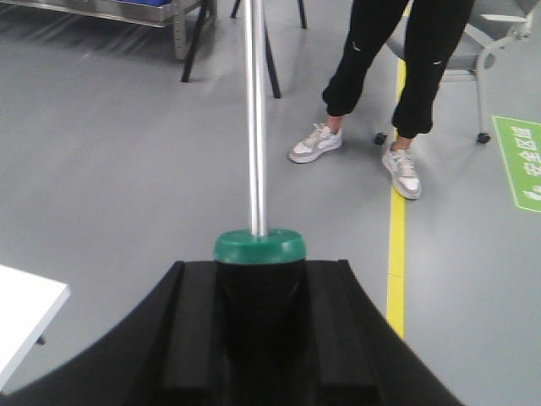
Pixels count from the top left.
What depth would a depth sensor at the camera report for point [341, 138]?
2.02 meters
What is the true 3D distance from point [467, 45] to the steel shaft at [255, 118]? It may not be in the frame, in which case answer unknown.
2.03 meters
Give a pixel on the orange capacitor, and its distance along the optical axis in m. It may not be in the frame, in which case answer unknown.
unknown
